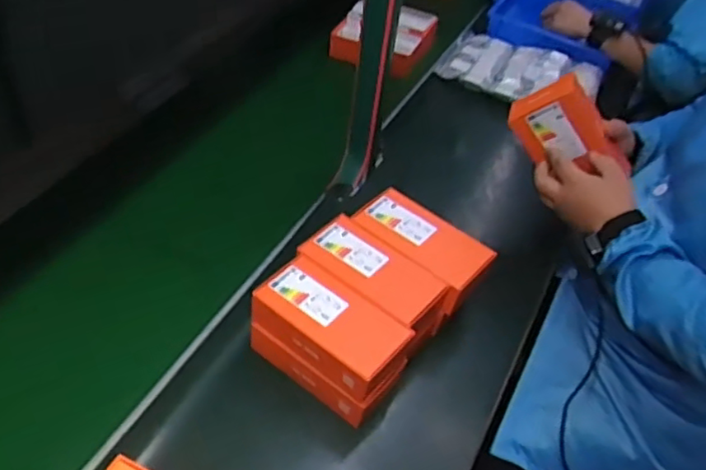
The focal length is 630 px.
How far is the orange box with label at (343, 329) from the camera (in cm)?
80.8
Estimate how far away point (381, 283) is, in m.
0.834
